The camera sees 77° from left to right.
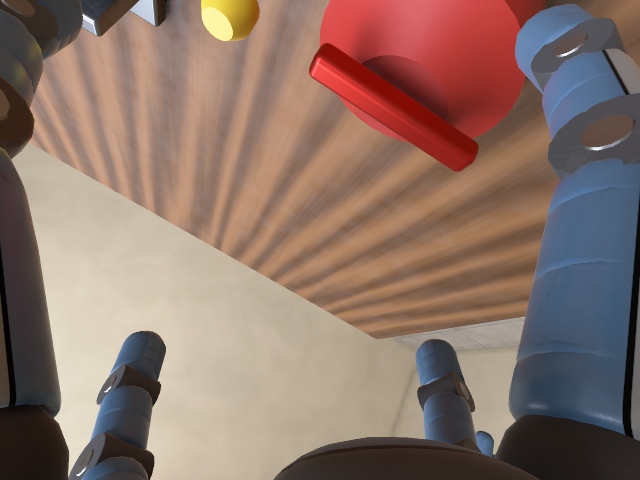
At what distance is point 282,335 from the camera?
3305mm

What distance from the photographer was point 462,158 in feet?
0.62

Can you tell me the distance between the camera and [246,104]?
14.79 inches

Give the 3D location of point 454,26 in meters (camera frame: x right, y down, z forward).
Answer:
(0.059, -0.093, 0.175)

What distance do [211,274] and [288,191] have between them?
294.0cm

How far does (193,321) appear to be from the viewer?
3127 millimetres

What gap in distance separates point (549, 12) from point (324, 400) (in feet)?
11.23

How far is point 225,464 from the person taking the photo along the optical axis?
2.91 m

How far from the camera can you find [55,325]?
2.84 meters

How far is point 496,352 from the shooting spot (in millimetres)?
2732

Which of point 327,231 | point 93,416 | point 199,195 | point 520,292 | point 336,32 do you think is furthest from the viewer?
point 93,416

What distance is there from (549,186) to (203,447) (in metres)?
3.19

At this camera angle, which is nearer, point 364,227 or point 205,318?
point 364,227

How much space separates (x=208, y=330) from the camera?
3.14 m

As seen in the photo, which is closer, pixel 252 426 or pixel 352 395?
pixel 252 426

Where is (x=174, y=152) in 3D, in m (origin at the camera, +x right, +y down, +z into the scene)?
(-0.192, -0.115, 0.528)

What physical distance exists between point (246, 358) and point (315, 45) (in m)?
3.13

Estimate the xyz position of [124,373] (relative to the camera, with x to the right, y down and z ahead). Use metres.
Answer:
(-0.088, 0.060, 0.180)

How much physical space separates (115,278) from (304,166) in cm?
306.8

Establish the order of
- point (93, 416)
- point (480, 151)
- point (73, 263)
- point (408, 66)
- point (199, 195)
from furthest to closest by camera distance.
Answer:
point (73, 263) > point (93, 416) > point (199, 195) > point (480, 151) > point (408, 66)

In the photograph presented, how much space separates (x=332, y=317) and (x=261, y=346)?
0.66 metres

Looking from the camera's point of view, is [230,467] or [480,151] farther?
[230,467]

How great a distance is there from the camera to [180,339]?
3061 millimetres
